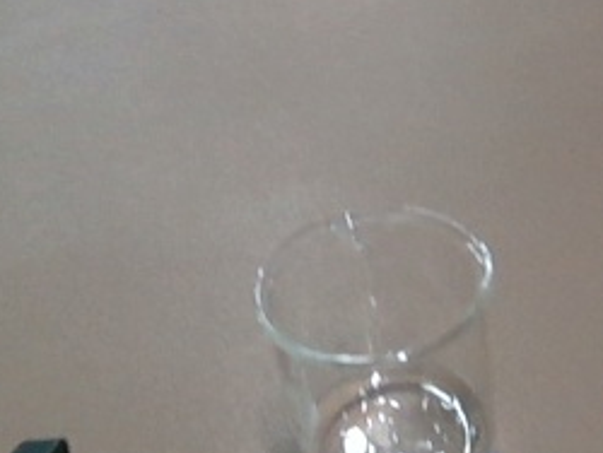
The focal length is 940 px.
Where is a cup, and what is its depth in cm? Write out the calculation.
Location: (372, 297)
Edge pixels: (282, 382), (487, 377)
Apparent size = √((487 − 282)² + (382 − 377)²) = 205 px
Physical size ≈ 4.6 cm
Depth = focal length × physical size ÷ apparent size = 940 × 4.6 ÷ 205 = 21.1 cm
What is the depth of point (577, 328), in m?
0.250
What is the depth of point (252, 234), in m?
0.301
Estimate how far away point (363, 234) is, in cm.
22.2
